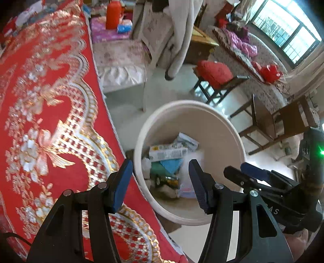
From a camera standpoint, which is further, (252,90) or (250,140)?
(252,90)

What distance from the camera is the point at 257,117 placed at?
2.752 feet

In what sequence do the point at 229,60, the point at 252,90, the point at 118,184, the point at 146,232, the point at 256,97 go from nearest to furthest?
1. the point at 118,184
2. the point at 146,232
3. the point at 256,97
4. the point at 252,90
5. the point at 229,60

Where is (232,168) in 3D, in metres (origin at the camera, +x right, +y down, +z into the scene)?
(0.102, 0.051, 0.149)

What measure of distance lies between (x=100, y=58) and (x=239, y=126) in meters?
1.548

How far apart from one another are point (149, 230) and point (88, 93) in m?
0.219

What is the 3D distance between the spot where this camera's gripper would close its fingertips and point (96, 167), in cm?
7.7

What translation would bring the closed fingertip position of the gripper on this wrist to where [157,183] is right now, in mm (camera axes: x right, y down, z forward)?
(-8, 125, 240)

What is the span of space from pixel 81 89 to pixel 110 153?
0.117 meters

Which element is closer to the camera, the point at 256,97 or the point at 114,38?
the point at 114,38

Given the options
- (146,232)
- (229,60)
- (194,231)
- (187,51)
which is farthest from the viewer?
(229,60)

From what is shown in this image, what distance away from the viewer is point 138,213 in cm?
13.1

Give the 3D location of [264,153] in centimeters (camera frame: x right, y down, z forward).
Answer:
(146.2, 29.6, 126.9)

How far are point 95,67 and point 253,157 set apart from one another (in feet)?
5.364

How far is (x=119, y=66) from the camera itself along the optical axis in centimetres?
57.9

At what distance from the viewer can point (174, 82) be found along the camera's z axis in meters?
1.282

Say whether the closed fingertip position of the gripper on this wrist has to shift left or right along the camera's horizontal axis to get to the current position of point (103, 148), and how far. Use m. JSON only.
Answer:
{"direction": "left", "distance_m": 0.072}

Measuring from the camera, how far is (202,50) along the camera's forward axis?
127.0 centimetres

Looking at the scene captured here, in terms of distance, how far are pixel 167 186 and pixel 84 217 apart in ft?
0.963

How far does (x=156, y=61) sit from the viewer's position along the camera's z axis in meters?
0.617

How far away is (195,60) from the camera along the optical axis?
4.692 ft

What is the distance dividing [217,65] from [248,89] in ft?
3.266

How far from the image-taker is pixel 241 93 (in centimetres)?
165.2

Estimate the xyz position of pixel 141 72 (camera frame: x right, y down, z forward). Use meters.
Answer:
(-0.103, -0.337, 0.641)

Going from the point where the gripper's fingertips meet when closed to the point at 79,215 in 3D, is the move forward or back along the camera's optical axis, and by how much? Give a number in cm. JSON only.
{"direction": "back", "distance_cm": 7.5}

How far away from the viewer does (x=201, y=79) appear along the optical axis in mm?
1076

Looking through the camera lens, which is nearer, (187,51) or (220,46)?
(187,51)
